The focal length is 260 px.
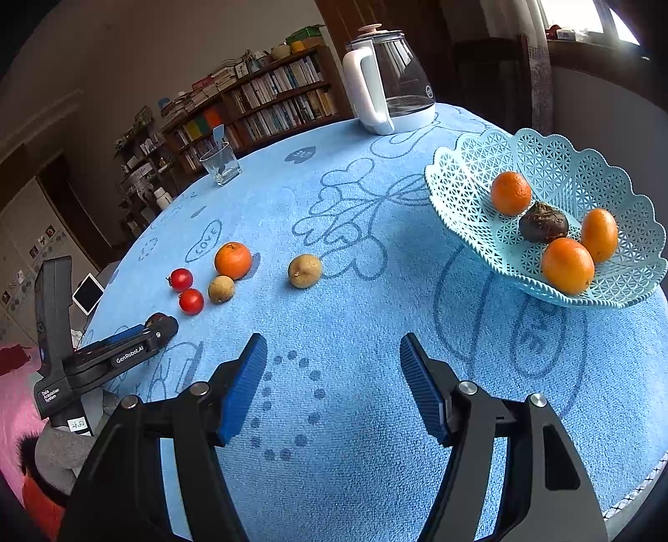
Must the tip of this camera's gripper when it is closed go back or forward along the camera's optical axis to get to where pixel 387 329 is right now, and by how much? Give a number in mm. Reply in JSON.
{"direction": "forward", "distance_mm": 31}

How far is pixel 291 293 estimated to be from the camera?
0.211 metres

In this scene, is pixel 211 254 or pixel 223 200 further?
pixel 223 200

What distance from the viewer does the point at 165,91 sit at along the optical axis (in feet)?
5.158

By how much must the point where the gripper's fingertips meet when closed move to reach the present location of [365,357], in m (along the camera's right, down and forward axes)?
(0.021, 0.016, 0.024)

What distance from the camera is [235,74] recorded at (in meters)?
1.345

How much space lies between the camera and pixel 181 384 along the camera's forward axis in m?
0.177

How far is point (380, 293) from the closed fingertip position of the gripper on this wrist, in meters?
0.066

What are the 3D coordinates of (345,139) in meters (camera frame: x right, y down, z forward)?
(0.026, -0.243, 0.421)

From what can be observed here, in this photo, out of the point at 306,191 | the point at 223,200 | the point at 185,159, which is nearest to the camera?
the point at 306,191

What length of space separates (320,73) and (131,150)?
7.981ft

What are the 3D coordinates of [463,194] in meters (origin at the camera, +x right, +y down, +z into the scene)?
(0.115, -0.068, 0.194)

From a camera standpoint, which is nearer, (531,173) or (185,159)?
(531,173)

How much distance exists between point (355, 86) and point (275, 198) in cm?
20.4

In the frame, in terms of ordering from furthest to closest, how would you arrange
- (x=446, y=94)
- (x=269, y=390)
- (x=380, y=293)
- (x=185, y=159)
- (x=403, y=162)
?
(x=185, y=159)
(x=446, y=94)
(x=403, y=162)
(x=380, y=293)
(x=269, y=390)

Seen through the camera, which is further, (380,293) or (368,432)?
(380,293)

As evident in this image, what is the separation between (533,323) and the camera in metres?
0.122

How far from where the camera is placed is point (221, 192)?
0.443 meters

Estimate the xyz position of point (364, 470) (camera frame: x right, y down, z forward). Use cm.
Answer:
(1.7, 10.1, 10.1)

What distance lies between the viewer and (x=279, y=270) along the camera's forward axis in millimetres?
237

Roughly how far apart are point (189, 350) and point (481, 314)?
23.8 cm

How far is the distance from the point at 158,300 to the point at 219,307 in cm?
12.8

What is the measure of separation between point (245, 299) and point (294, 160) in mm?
301

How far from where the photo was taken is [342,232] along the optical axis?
0.241 metres

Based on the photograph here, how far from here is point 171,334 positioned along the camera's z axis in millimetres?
217

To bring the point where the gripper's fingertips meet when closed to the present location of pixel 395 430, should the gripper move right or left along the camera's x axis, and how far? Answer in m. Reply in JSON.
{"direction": "right", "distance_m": 0.032}

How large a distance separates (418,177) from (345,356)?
0.212 metres
